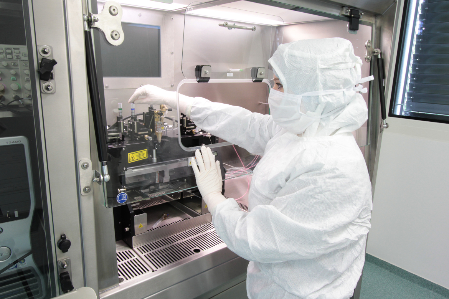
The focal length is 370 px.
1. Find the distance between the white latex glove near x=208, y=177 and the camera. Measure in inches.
It's roughly 46.2 in from the lens.
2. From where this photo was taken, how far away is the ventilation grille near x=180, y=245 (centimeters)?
Approximately 131.3 cm.
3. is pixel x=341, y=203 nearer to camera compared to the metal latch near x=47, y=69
Nope
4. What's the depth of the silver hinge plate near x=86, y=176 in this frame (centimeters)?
Depth: 92.5 cm.
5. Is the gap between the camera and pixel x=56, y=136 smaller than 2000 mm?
Yep
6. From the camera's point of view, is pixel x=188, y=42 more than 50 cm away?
Yep
